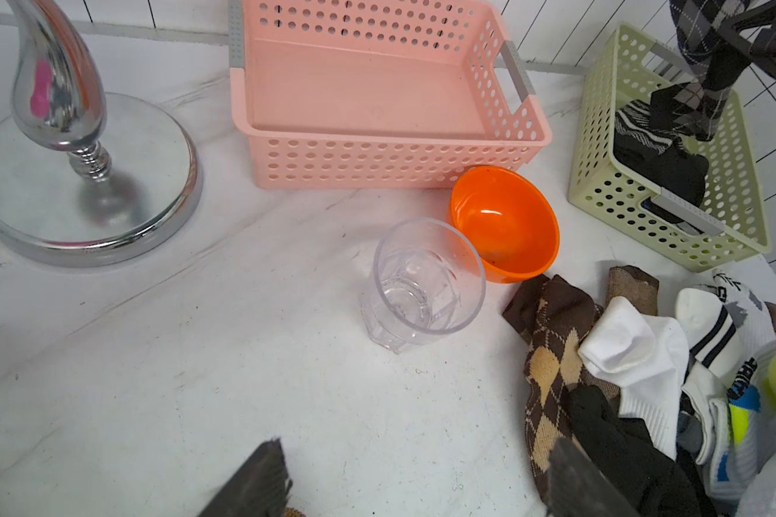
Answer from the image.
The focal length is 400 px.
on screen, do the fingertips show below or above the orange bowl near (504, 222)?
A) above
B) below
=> B)
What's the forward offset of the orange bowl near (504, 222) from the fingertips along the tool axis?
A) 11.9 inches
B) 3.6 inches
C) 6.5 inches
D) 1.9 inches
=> A)
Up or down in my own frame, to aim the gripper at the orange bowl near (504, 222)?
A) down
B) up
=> A)
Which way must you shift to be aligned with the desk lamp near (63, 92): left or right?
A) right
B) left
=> B)
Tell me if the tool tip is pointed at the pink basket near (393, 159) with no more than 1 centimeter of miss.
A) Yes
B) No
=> B)
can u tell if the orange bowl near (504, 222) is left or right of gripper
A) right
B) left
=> A)
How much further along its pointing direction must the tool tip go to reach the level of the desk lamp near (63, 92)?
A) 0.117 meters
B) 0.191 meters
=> B)
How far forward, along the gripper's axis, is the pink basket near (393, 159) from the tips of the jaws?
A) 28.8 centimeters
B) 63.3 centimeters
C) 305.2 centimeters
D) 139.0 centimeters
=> A)
